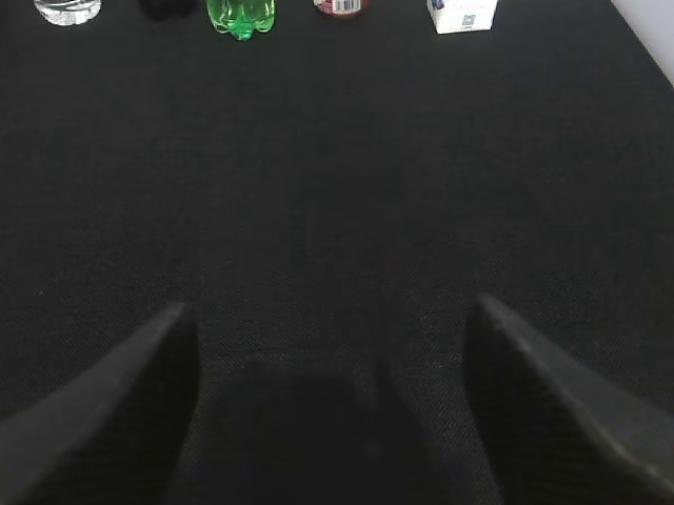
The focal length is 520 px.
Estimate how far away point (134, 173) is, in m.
0.359
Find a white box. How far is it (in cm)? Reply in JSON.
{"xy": [455, 16], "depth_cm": 44.4}
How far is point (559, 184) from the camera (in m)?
0.345
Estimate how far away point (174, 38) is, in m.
0.455
